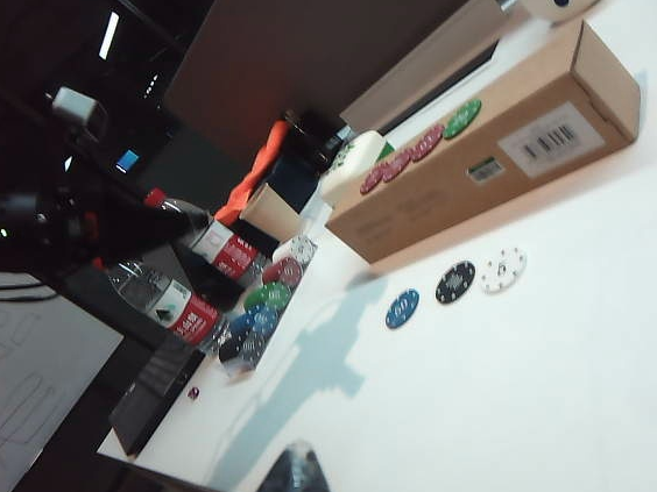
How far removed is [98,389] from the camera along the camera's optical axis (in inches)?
94.32

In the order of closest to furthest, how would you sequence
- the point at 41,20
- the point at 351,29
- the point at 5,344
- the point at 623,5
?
the point at 623,5 < the point at 351,29 < the point at 5,344 < the point at 41,20

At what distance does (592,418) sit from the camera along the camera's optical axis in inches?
9.44

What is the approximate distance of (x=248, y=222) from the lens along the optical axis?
95.8 centimetres

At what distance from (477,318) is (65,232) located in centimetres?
29.2

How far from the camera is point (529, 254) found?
355mm

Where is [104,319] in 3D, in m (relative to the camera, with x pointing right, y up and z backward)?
(-0.992, -0.325, -2.397)

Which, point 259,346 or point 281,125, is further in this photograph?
point 281,125

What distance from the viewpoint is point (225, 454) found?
0.564 meters

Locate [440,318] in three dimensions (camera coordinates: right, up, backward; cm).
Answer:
(8.4, -5.4, -39.3)

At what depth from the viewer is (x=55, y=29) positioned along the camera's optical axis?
3644mm

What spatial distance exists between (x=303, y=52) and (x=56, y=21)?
339.0 cm

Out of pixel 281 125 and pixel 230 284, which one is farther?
pixel 281 125

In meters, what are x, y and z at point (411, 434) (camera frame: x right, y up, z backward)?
(0.053, -0.120, -0.336)

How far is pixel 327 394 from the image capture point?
460 millimetres

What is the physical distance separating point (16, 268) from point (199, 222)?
0.426 ft

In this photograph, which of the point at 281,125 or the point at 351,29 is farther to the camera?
the point at 281,125

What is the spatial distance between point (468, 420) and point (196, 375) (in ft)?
2.128

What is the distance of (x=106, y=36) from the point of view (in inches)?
155.53

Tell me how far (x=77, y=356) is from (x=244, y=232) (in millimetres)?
1792

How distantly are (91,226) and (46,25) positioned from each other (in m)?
3.907

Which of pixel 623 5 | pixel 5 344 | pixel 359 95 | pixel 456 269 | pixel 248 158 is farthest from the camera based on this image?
pixel 5 344

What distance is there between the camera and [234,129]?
1.237m
